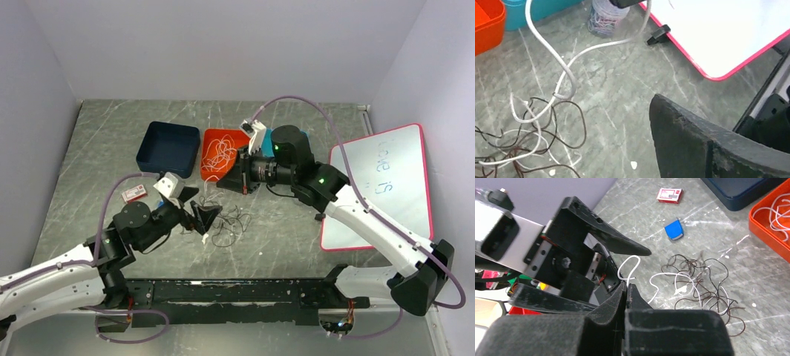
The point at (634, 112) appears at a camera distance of 0.454 metres.
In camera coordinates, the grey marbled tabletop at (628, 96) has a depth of 0.464 metres.
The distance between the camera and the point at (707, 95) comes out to 0.532 metres.
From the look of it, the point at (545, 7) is 0.455 metres from the camera.
